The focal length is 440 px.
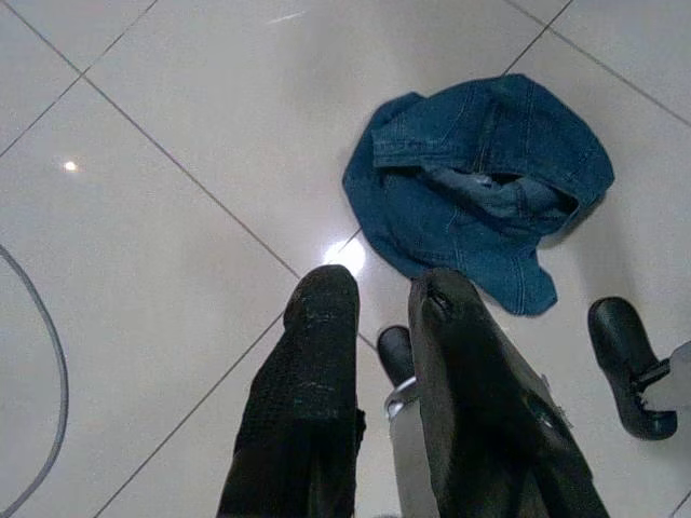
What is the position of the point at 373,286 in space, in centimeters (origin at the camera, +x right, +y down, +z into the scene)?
(3.6, 4.3, 69.9)

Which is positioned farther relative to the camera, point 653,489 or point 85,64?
point 85,64

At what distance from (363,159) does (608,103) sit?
1.351 ft

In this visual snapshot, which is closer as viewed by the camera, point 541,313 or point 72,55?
point 541,313

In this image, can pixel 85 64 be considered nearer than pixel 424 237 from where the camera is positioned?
No

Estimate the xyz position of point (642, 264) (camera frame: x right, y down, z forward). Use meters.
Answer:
(0.451, 0.009, 0.676)

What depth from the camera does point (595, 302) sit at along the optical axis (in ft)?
2.215

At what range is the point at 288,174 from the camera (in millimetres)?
739

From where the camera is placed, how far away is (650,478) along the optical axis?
0.646 metres

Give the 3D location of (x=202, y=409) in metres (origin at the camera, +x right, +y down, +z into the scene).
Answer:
(-0.234, 0.238, 0.697)

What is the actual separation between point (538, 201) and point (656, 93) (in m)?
0.310

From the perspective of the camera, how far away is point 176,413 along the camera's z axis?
0.699 m

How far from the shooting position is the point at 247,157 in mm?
752

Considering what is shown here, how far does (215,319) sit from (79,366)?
0.245 metres

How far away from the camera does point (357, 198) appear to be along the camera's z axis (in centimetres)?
69.6

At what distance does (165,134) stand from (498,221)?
0.582 m

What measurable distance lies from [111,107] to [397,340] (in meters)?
0.657

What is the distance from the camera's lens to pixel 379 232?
2.230ft

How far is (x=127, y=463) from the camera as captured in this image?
69.5cm

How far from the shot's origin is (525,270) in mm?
637

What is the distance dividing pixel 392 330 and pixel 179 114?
528 millimetres
